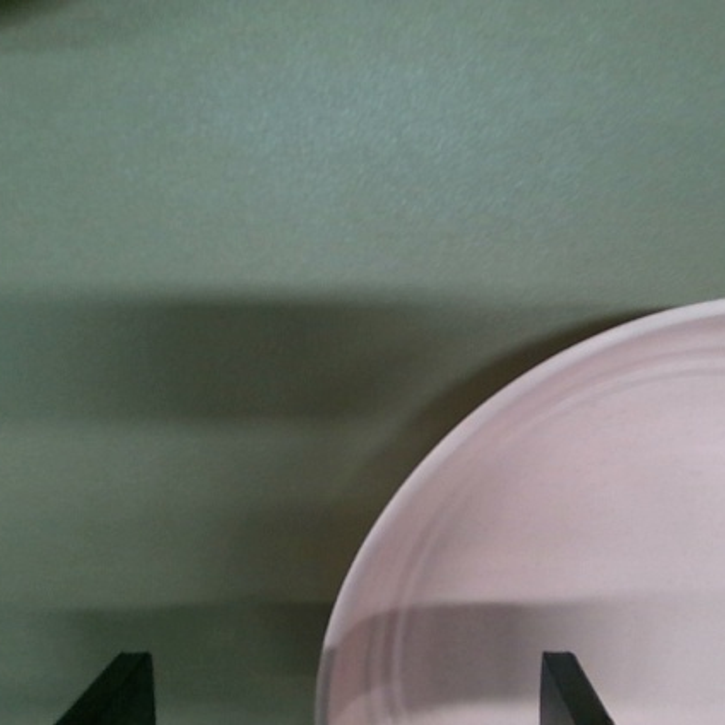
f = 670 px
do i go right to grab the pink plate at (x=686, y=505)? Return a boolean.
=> True
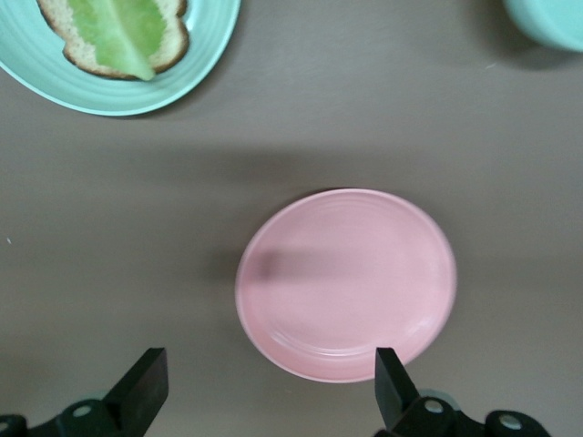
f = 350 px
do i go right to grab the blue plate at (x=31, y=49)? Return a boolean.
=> False
